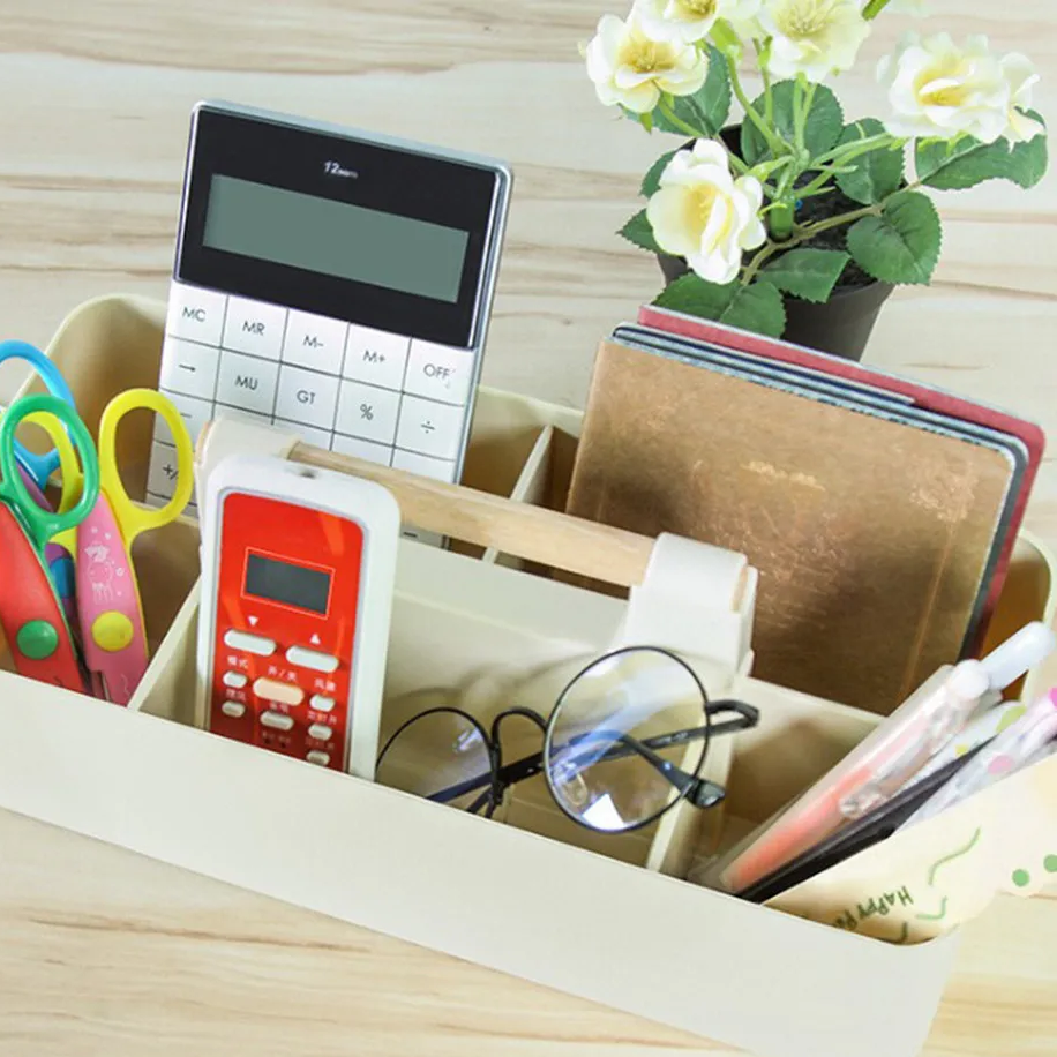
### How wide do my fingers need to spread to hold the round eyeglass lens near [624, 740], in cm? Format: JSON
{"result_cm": 4.8}

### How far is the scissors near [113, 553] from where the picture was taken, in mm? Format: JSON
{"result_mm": 753}

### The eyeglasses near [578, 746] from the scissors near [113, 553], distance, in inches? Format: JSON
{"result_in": 6.2}

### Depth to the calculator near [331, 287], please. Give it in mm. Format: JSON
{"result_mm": 783}

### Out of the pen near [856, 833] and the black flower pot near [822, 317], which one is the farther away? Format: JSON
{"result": "black flower pot"}

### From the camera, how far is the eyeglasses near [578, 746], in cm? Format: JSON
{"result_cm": 75.3}

